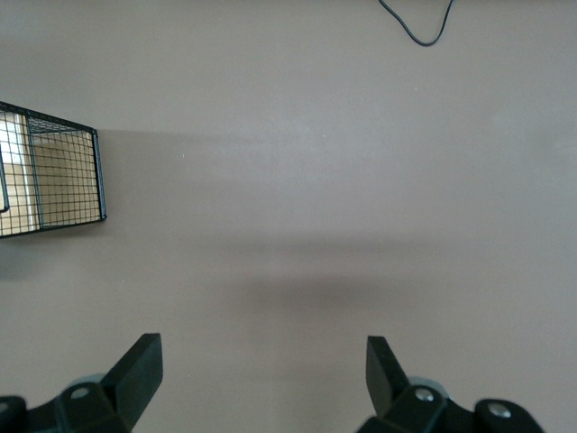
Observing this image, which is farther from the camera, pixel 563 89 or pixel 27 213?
pixel 563 89

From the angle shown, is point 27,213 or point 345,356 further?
point 345,356

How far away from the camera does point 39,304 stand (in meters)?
0.623

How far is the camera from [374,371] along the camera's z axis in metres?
0.134

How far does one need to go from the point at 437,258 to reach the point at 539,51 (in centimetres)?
36.1

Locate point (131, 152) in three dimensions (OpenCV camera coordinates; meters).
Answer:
(-0.270, -0.111, 0.587)

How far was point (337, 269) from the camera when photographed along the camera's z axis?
0.592m

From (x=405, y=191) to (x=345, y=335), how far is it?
0.265 m

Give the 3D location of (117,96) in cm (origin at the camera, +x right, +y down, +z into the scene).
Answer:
(-28.9, -20.2, 57.9)

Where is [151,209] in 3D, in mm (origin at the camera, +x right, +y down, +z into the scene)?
(-239, -14, 596)

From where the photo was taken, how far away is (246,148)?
0.578 m

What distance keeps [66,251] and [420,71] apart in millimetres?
673

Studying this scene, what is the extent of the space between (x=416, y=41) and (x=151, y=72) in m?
0.432

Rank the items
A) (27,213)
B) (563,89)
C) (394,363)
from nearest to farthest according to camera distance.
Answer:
(394,363), (27,213), (563,89)

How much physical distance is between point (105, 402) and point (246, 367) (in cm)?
55.3

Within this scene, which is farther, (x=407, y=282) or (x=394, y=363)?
(x=407, y=282)

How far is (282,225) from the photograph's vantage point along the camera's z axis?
0.589 meters

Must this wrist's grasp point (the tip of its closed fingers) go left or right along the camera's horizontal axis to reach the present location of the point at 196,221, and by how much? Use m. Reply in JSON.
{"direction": "left", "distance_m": 0.149}

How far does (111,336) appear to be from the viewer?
622 mm

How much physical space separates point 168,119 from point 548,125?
0.618 meters

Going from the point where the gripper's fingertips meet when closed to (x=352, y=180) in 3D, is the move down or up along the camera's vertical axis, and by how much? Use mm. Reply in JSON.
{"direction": "up", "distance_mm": 121}

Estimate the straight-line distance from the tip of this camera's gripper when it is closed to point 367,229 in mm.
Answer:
444

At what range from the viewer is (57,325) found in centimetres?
62.5

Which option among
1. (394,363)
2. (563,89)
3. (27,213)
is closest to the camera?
(394,363)

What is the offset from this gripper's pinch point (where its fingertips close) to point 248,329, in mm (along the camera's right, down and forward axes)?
(-63, 136, 446)

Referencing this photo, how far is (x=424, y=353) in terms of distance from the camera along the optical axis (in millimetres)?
600

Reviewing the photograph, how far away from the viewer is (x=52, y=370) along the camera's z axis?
0.634 meters
